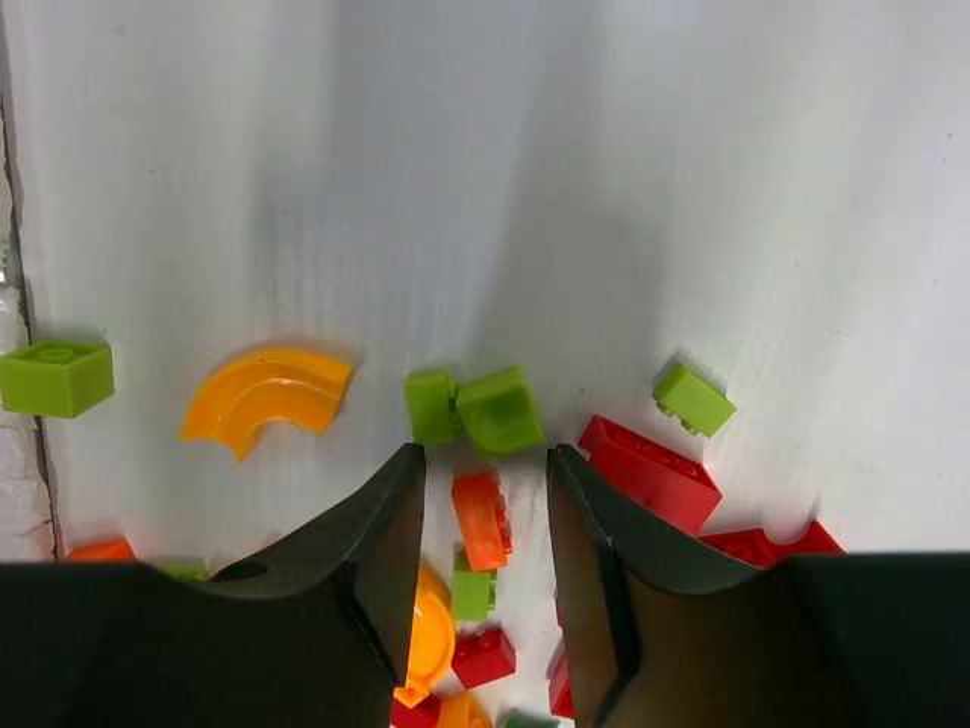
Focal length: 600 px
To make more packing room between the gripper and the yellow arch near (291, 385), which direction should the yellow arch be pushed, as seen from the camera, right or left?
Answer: Left
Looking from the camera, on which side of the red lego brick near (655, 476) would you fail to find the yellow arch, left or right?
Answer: Right
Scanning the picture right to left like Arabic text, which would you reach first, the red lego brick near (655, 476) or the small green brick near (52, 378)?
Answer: The red lego brick
